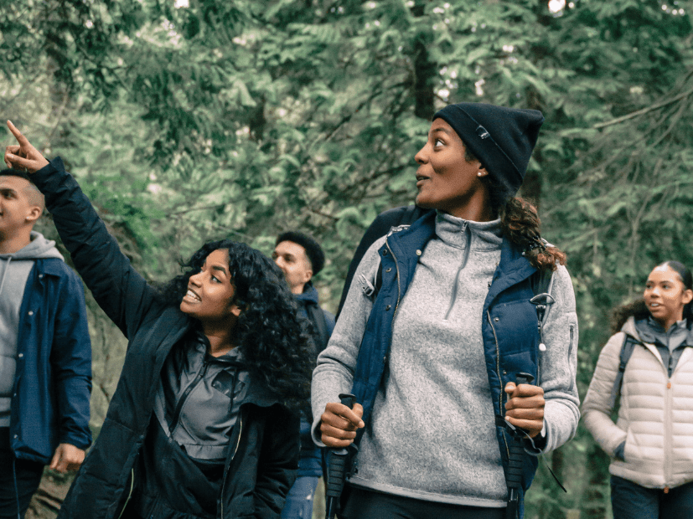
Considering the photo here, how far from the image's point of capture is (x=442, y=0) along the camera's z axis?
10479mm

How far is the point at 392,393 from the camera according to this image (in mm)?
2629

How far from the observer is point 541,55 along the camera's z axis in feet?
36.1

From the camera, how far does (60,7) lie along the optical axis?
6842mm

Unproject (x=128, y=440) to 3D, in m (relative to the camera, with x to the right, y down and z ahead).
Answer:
(-0.85, 0.71, 3.15)

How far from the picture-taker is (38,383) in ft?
14.3

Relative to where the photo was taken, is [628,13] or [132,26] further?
[628,13]

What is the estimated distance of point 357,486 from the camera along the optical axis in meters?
2.65

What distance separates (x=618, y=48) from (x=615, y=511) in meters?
7.07

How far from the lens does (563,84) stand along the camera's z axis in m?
10.5

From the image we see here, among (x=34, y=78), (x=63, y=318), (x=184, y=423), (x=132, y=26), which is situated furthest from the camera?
(x=34, y=78)

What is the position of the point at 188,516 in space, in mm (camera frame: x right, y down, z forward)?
(-619, 1008, 3178)

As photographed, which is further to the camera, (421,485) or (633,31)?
(633,31)

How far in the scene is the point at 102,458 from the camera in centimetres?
313

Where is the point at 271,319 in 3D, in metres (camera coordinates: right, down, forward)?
(-0.33, 0.27, 3.63)

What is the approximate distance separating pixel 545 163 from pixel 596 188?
79 cm

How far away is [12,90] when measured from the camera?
50.9 feet

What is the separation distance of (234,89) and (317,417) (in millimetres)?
9297

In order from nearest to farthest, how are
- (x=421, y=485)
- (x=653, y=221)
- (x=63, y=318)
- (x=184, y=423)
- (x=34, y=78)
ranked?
1. (x=421, y=485)
2. (x=184, y=423)
3. (x=63, y=318)
4. (x=34, y=78)
5. (x=653, y=221)

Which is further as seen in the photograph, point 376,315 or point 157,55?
point 157,55

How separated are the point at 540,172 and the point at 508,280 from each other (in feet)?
29.1

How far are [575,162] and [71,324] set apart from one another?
8014 mm

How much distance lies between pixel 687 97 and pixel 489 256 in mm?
6543
